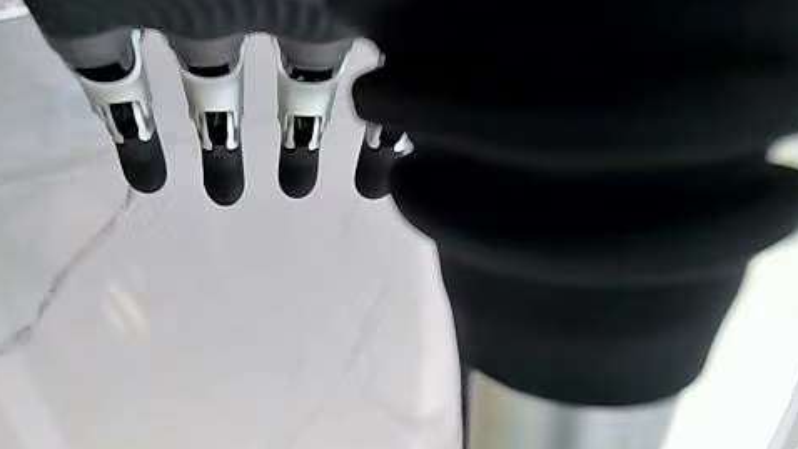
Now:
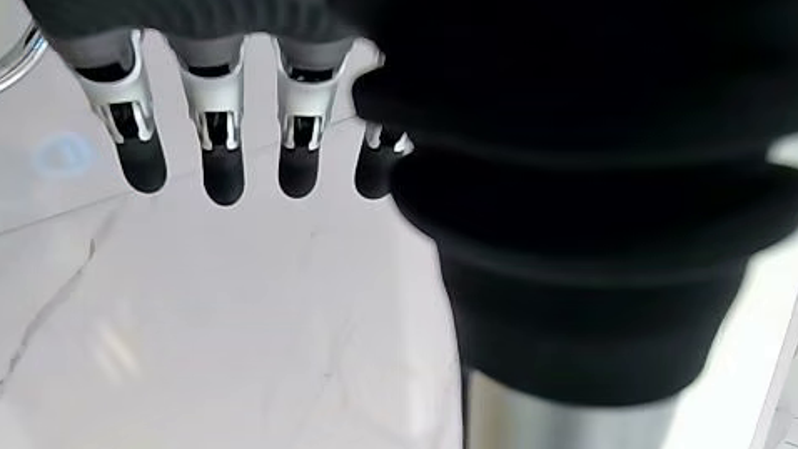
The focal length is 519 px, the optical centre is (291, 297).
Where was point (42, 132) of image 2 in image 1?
hidden
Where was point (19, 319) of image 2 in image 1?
[48, 264]
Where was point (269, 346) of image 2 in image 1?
[300, 311]
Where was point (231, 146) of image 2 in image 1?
on the gripper
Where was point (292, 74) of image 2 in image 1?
on the gripper
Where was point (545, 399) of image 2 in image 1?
on the gripper
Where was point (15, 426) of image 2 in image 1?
[39, 375]
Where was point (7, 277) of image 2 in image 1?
[38, 219]
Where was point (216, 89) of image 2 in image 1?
on the gripper
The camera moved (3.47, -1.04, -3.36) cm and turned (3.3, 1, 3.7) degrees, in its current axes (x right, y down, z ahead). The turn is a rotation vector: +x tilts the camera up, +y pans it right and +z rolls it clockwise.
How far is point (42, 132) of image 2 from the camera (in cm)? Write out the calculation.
In image 1: hidden, so can't triangulate
Depth ≈ 51.5 cm
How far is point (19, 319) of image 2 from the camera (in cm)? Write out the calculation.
In image 1: (48, 264)
Lens distortion: small
Corrected for the turn = (48, 264) rotated by (-3.3, -1, -3.7) degrees = (36, 310)
Disparity in x = 36 − 19 = 17 px
Pixels from centre = 36 − 291 = -255 px
Depth = (focal length × move right − pixels from centre × move ahead) ÷ disparity = (519 × 3.47 − (-255) × (-3.36)) ÷ 17 = (1800.93 − 856.8) ÷ 17 = 944.13 ÷ 17 = 55.5 cm
